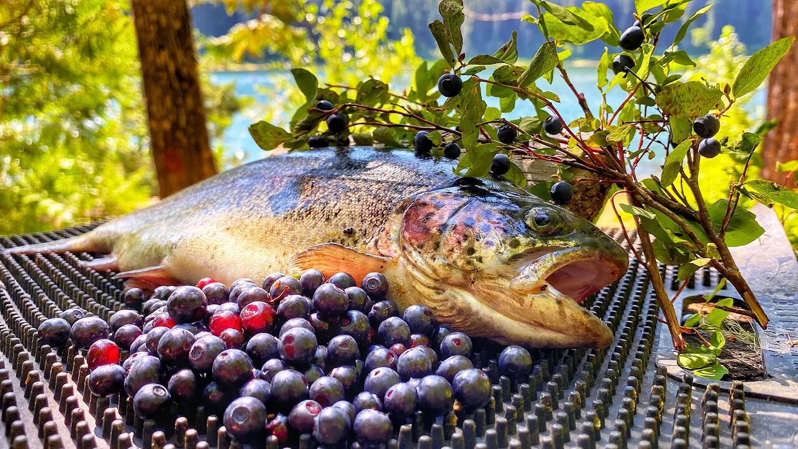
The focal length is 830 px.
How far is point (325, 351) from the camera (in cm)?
24.5
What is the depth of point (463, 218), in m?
0.278
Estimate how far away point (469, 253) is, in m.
0.272
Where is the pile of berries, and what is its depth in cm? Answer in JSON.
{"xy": [282, 357], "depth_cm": 23.9}
